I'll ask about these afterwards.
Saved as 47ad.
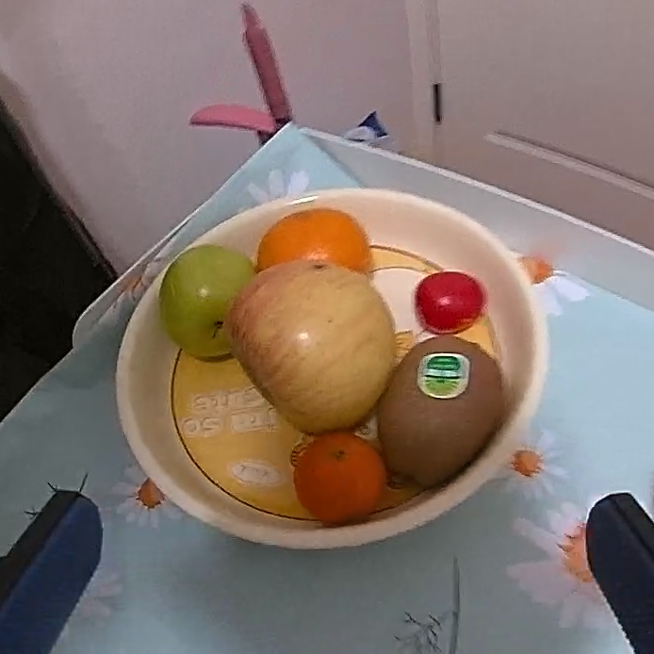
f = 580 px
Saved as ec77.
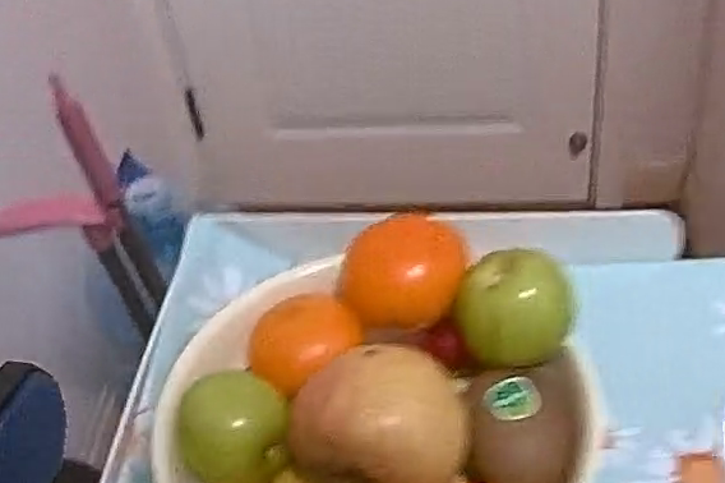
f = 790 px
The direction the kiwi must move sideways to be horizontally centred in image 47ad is left.
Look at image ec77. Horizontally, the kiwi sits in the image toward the right.
